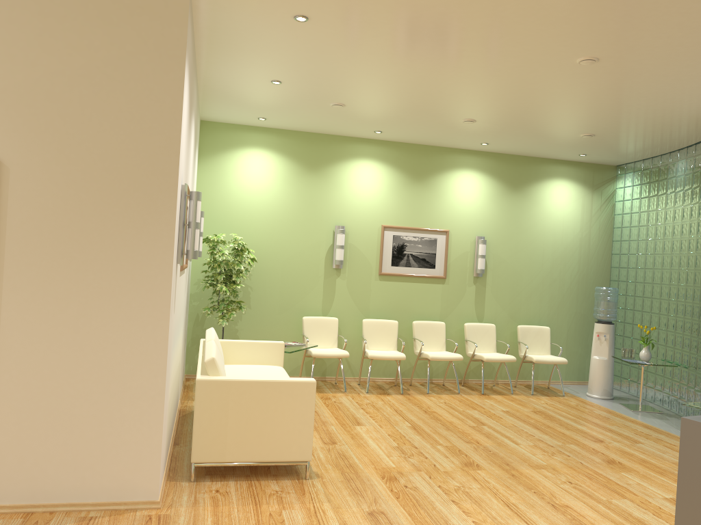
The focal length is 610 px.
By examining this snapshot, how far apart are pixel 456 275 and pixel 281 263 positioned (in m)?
2.51

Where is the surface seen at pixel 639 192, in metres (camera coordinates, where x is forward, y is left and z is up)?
(8.70, -4.14, 1.01)

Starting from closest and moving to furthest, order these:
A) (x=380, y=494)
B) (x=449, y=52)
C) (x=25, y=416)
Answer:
(x=25, y=416) < (x=380, y=494) < (x=449, y=52)

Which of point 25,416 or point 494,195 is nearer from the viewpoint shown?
point 25,416

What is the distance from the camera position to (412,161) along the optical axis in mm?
8504

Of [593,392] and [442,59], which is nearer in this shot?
[442,59]

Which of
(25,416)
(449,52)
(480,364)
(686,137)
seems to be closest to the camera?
(25,416)

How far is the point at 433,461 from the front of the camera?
5.12m

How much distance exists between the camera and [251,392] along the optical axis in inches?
173

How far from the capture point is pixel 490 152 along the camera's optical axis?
345 inches

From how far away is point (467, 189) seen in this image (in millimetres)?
8699

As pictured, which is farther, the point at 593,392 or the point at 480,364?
the point at 480,364

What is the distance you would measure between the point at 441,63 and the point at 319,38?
1.08 metres

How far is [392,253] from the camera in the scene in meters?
8.46

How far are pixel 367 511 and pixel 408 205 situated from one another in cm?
517

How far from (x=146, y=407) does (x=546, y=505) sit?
2840 millimetres

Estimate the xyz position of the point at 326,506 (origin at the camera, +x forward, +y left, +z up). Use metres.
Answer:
(4.05, 0.16, -1.63)

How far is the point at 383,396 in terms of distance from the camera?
7528 millimetres

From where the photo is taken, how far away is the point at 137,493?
12.6 ft

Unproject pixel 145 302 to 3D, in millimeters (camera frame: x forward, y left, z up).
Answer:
(3823, 1291, -252)

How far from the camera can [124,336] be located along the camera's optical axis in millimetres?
3798

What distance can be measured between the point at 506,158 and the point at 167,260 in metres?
6.22

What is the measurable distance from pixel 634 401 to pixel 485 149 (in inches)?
157
